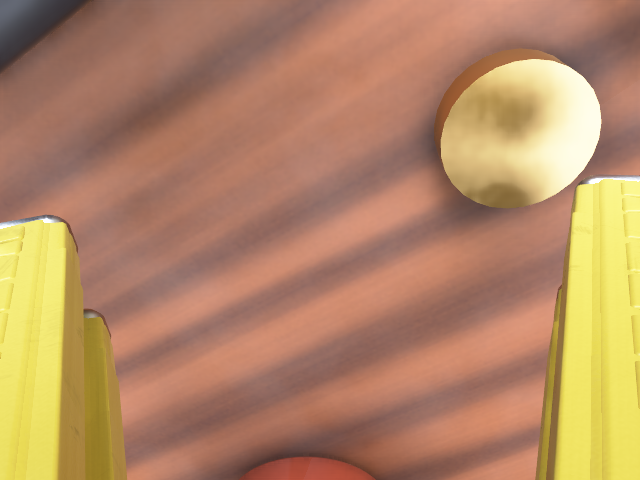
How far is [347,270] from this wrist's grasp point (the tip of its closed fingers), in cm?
4.8

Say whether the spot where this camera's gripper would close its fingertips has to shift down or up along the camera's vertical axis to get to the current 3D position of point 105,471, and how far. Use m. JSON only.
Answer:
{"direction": "down", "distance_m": 0.038}

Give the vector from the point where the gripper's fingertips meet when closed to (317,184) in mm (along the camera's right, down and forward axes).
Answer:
(-1, -25, 30)

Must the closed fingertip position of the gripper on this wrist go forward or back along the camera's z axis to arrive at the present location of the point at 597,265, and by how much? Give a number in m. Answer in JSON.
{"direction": "back", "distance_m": 0.047}

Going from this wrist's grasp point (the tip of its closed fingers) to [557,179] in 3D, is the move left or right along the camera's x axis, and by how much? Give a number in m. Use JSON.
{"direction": "right", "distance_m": 0.069}

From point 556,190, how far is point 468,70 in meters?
0.044

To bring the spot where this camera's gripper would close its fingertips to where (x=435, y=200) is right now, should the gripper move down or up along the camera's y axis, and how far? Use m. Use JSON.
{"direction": "up", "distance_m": 0.020}

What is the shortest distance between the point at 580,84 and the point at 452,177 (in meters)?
0.041

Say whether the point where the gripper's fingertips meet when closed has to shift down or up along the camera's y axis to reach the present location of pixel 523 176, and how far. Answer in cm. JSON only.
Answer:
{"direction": "up", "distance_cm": 2.5}

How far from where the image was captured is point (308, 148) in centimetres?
17.0

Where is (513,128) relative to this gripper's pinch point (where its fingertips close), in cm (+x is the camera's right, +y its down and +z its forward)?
(5.3, -3.8, 0.7)

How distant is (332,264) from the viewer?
0.193 meters

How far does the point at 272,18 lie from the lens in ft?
0.495

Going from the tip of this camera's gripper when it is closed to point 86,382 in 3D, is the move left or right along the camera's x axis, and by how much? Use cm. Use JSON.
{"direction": "left", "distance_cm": 5.5}

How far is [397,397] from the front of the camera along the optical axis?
227 millimetres

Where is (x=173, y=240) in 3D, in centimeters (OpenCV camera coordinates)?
(-5.0, 0.0, 18.9)

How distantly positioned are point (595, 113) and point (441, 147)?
0.042 meters

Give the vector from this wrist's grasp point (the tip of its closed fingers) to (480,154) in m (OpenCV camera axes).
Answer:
(0.045, -0.031, 0.011)

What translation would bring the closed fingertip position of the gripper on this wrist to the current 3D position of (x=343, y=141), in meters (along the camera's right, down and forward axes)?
(0.007, -0.037, 0.022)

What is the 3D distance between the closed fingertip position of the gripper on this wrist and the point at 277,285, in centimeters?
5.5
